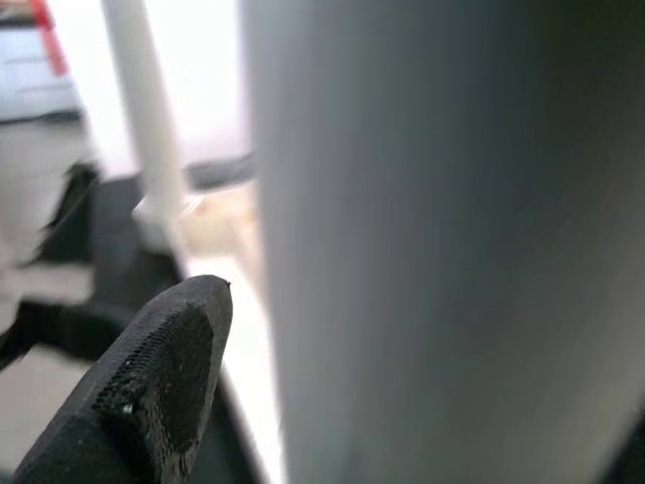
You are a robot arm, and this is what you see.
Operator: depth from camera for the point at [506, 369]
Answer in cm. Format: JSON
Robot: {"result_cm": 6.6}
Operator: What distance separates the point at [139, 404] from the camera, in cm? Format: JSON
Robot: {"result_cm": 6.1}
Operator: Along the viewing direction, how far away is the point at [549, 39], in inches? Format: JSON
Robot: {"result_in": 3.5}
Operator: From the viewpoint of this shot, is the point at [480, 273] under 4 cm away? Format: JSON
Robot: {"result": false}
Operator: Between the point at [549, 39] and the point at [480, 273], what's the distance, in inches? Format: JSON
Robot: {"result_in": 2.2}
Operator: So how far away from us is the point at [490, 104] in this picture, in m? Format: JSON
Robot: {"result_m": 0.072}
